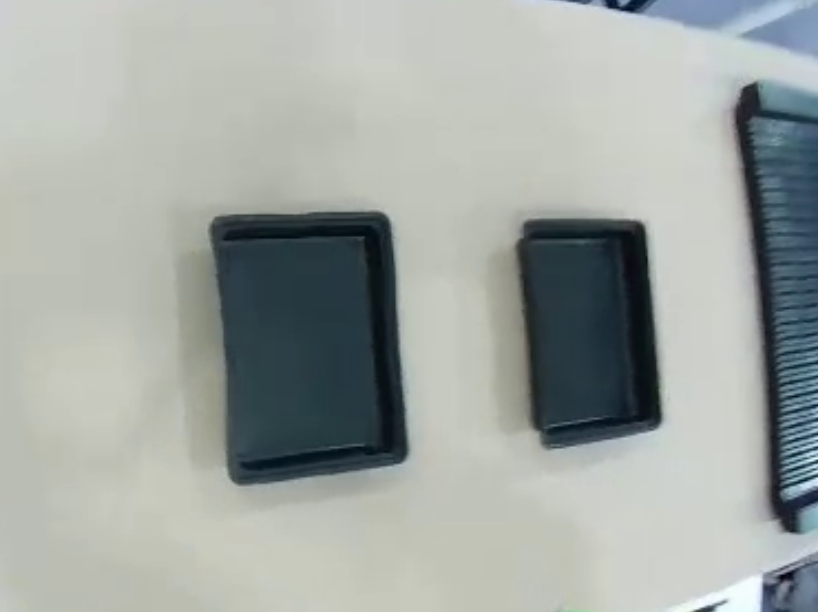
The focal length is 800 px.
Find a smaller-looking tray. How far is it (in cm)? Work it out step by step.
Position in the image: (586, 297)
Endpoints: (580, 223), (599, 441)
Span in the image = sqrt((599 - 580)^2 + (441 - 223)^2) = 219 px
Real span ≈ 18.9 cm
Depth = focal length * real span / span in the image = 800 * 18.9 / 219 = 69.0 cm
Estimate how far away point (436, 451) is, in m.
0.638
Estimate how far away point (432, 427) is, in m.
0.637
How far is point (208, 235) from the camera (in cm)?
57.2
